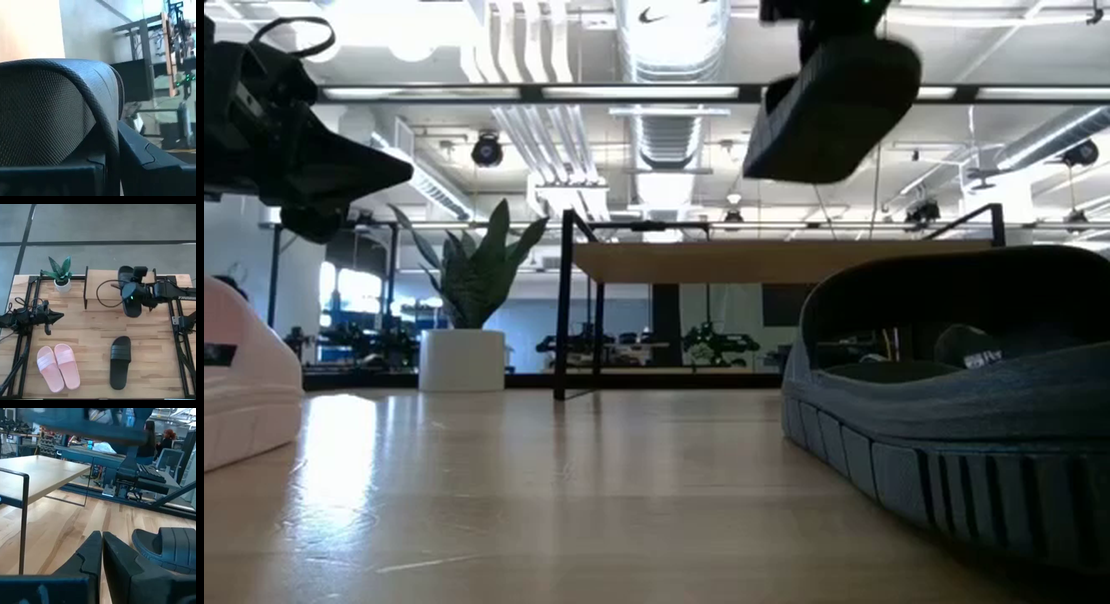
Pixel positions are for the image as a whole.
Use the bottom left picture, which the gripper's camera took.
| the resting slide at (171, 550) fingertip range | 33.6 cm |
